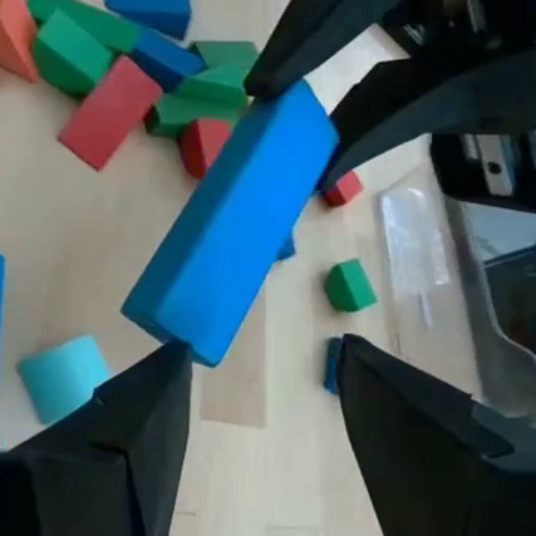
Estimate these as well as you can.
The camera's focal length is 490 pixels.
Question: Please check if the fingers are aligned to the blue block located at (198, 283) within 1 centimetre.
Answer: no

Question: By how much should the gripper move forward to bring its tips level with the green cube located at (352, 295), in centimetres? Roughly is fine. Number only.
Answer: 23

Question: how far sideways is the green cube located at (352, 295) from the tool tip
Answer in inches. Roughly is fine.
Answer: right 3

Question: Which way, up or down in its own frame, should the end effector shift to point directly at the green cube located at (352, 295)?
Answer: down

